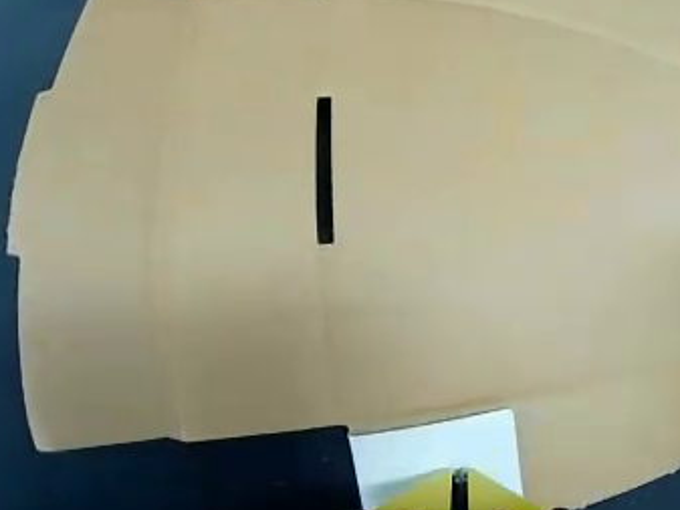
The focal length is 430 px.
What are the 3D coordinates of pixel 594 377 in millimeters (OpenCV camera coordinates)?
(73, 35, 103)

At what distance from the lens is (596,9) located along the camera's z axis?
16.0cm

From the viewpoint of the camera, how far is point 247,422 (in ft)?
0.320

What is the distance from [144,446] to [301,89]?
0.111 metres

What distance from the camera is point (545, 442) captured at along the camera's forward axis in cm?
9.7

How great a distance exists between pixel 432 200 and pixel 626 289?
69 millimetres

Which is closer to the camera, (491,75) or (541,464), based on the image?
(541,464)

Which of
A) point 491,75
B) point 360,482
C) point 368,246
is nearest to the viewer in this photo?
point 360,482

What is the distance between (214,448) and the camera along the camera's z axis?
0.096 metres

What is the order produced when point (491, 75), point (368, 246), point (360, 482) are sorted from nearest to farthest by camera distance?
point (360, 482) < point (368, 246) < point (491, 75)

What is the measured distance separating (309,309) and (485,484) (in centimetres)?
6.0

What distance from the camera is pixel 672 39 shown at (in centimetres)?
16.3

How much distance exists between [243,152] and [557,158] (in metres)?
0.100

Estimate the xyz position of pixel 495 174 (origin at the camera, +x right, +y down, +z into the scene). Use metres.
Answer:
(0.046, -0.026, 0.123)

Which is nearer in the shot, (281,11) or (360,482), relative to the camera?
(360,482)

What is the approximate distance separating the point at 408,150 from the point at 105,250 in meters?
0.093

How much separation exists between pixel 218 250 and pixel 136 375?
0.129ft

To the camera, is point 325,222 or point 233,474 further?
point 325,222

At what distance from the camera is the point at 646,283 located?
11.4cm

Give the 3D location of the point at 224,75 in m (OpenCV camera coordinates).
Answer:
(-0.041, -0.059, 0.129)

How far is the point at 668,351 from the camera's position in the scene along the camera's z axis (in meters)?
0.107

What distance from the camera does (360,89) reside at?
13.0 centimetres

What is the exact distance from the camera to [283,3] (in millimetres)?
142
